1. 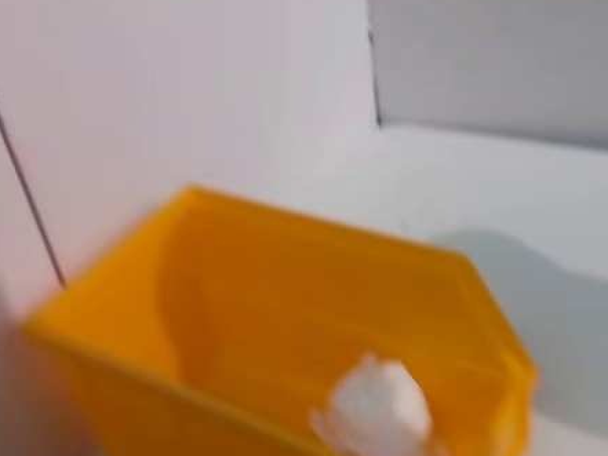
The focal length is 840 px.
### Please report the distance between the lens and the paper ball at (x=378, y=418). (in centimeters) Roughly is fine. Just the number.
43

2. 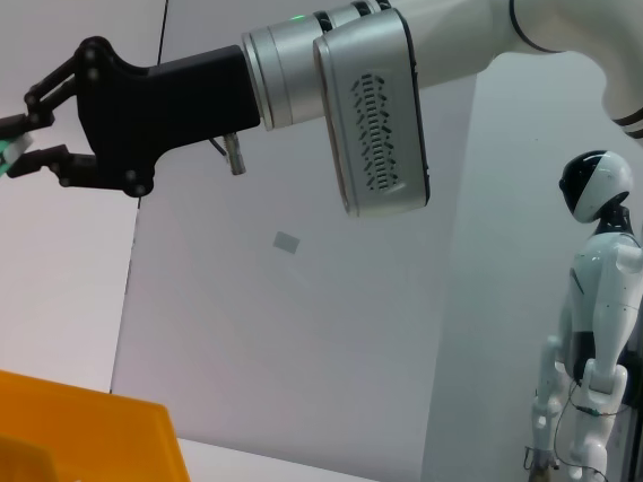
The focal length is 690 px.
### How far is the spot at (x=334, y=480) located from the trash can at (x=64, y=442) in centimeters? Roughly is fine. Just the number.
34

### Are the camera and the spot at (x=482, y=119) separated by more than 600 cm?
No.

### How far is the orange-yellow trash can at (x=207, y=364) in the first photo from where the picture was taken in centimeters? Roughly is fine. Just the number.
53

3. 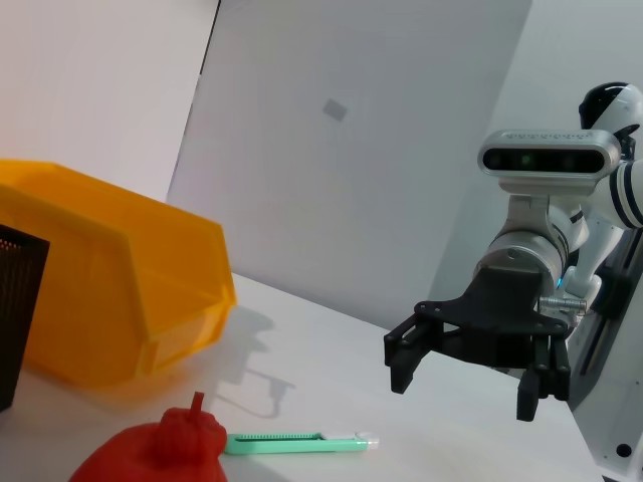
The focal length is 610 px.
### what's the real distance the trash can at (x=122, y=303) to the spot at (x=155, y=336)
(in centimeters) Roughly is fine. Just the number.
3

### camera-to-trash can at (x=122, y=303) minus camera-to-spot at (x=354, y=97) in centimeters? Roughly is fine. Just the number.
-42

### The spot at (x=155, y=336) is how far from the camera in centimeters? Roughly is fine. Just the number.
40

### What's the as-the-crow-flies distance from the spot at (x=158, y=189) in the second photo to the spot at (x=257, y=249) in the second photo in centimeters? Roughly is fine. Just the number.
15

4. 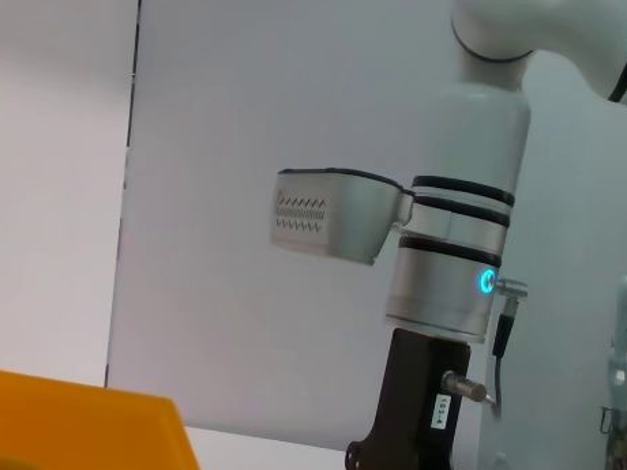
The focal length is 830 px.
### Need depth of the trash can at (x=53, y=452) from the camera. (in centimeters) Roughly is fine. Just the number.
54

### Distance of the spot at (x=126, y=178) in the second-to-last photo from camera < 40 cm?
No.

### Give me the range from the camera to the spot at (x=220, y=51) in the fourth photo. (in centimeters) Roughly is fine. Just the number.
86

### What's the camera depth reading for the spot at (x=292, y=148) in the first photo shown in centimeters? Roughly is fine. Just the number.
65

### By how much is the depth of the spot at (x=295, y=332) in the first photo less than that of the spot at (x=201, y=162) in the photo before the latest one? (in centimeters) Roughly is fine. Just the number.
37

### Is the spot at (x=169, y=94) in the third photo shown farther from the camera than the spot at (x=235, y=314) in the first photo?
Yes.

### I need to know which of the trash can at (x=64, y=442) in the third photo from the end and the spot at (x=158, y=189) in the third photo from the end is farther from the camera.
spot at (x=158, y=189) in the third photo from the end

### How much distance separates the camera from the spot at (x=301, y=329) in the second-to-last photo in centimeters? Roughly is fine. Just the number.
71

